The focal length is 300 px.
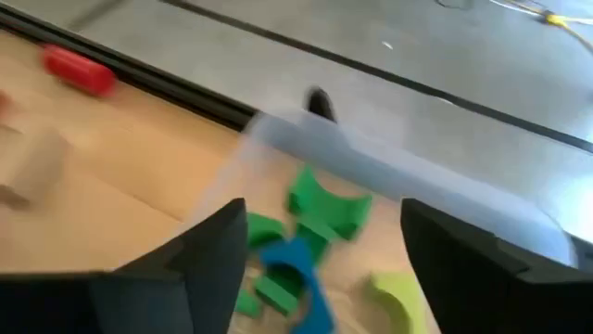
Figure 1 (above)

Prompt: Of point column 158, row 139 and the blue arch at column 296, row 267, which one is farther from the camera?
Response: Point column 158, row 139

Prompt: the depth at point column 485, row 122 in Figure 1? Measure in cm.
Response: Roughly 156 centimeters

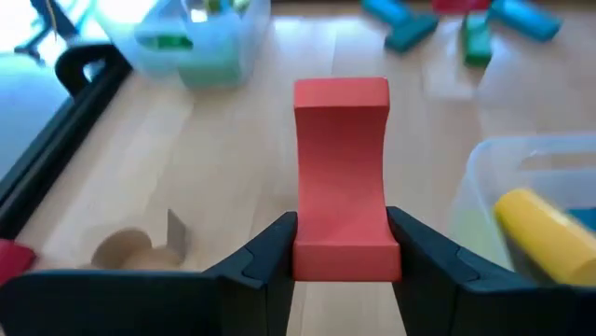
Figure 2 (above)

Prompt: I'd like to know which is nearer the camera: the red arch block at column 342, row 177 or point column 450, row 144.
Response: The red arch block at column 342, row 177

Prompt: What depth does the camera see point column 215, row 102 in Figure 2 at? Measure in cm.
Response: Roughly 32 centimeters

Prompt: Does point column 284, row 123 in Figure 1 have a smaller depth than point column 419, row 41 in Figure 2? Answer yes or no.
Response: Yes

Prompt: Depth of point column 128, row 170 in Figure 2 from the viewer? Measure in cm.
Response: Roughly 28 centimeters

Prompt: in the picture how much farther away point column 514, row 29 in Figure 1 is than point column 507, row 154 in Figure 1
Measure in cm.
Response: Roughly 61 centimeters

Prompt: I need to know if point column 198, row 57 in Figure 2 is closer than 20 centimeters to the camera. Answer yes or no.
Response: No

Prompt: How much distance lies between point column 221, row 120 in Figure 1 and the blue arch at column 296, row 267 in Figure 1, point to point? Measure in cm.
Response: Roughly 16 centimeters

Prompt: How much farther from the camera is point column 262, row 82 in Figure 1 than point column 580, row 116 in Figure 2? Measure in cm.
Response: 130 centimeters

